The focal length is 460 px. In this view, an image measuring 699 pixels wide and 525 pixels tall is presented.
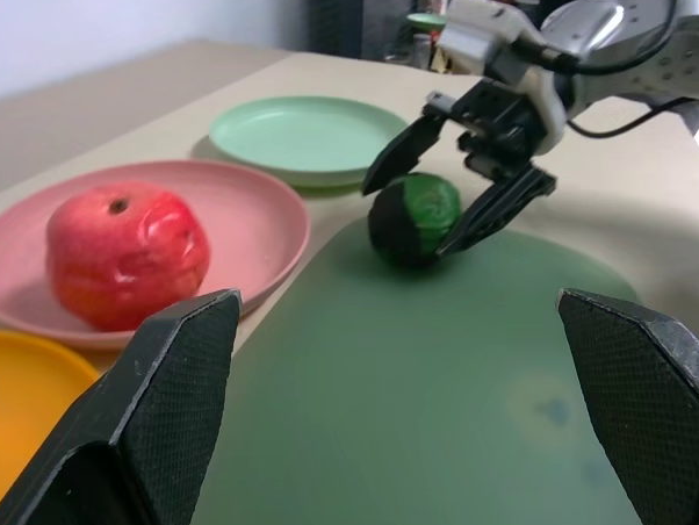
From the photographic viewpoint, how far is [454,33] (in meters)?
0.267

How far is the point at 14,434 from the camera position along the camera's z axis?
7.68 inches

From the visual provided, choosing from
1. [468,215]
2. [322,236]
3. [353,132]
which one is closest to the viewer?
[468,215]

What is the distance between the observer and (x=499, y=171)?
0.299 m

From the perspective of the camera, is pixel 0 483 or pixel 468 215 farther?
pixel 468 215

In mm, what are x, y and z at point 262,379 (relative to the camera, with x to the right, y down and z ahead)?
(-43, 59, 229)

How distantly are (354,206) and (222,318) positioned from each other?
0.287 metres

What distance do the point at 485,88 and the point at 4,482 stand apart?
1.057ft

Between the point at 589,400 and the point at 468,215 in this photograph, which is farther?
the point at 468,215

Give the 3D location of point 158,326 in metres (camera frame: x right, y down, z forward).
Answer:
(-0.031, 0.011, 0.075)

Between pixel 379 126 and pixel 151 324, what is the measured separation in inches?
18.01

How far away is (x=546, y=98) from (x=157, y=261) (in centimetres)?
23.9

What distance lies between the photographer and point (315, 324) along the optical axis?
10.31 inches

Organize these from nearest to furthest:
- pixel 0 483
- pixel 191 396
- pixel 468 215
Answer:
pixel 191 396, pixel 0 483, pixel 468 215

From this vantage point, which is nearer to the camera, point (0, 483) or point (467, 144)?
point (0, 483)

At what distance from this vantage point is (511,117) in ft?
0.910

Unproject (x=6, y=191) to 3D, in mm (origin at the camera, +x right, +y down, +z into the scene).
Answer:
(-284, -59, 379)

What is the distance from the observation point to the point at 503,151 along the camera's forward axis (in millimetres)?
291

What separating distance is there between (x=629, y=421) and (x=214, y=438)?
73 millimetres

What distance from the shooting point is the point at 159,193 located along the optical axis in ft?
0.787

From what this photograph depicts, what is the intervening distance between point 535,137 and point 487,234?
6.9 centimetres

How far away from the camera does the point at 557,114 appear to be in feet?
0.921

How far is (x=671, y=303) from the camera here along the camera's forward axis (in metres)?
0.286
